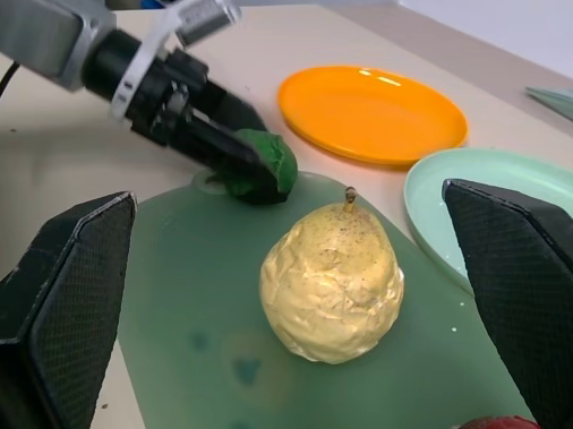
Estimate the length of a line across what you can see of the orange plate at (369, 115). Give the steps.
True size ≈ 19.2 cm
Edge pixels: (278, 92), (464, 139)
Size in pixels = √((464 - 278)² + (139 - 92)²) = 192 px
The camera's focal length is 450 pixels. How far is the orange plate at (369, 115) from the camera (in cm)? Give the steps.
Depth = focal length · true size / size in pixels = 450 · 19.2 / 192 = 45.0 cm
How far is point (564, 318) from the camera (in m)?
0.06
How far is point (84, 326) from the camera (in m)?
0.07
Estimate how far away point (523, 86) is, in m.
0.60
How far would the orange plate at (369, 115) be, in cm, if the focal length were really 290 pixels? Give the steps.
Depth = focal length · true size / size in pixels = 290 · 19.2 / 192 = 29.0 cm
